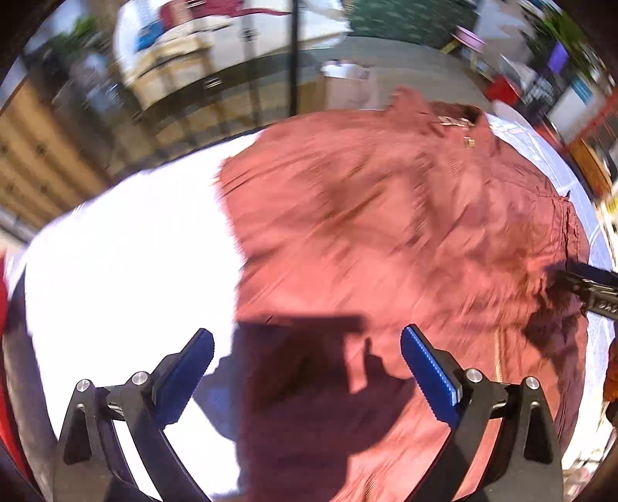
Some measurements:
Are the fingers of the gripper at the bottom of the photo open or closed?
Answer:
Open
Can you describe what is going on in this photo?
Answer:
A reddish jacket is spread out on a white surface, with a robot gripper's two blue-padded fingers in the foreground. Another dark gripper is at the right edge, near the jacket. Behind the surface are black metal bars and a cluttered room.
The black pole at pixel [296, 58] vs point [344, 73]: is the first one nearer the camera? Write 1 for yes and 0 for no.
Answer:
1
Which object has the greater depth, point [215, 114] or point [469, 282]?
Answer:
point [215, 114]
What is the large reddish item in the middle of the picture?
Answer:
A jacket
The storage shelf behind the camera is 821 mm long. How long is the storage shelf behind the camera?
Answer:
821 mm
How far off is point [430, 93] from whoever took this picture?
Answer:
115.3 centimeters
